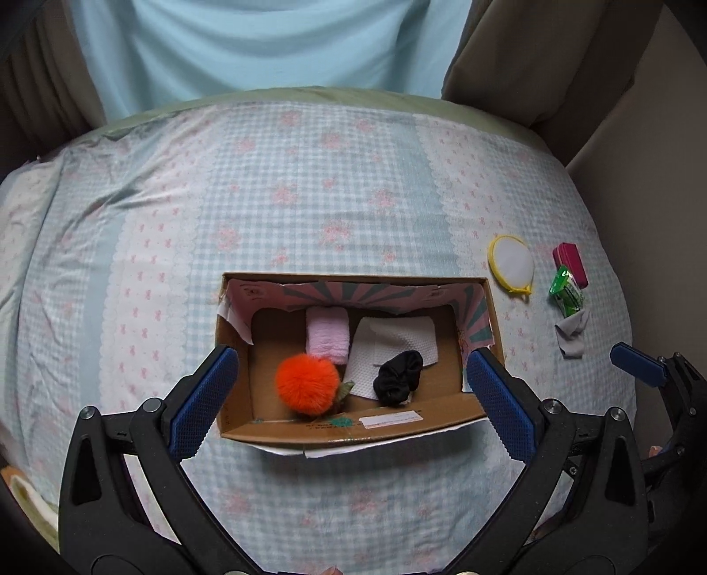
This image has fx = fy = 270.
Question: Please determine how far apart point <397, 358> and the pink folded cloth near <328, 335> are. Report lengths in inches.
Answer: 3.6 in

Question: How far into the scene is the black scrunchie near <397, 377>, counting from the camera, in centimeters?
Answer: 31.6 cm

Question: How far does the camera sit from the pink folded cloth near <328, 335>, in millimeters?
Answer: 318 mm

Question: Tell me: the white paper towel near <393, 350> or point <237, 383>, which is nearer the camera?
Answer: point <237, 383>

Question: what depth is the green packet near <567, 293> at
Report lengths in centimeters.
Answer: 40.4 cm

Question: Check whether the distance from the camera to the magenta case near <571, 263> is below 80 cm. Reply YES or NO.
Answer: YES

